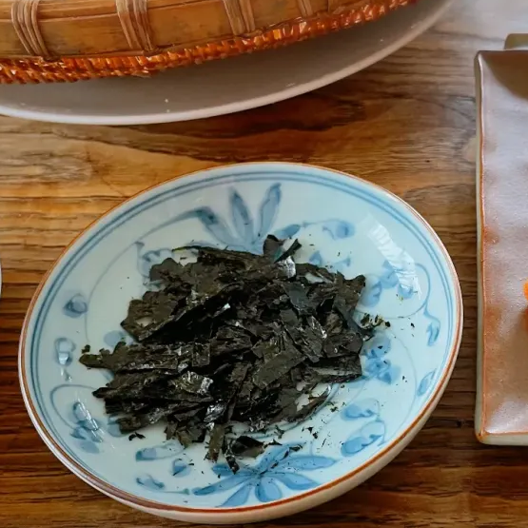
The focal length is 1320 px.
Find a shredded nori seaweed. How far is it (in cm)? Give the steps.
Pixel: (234, 347)
Edges: (95, 394), (359, 301)
Size in the image = √((359 − 95)² + (394 − 301)²) = 280 px
Real size ≈ 7.7 cm
Distance from the camera = focal length × real size ÷ size in the image = 1320 × 7.7 ÷ 280 = 36.3 cm
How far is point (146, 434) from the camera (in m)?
0.350
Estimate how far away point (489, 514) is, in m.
0.340
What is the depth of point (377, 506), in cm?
34.4
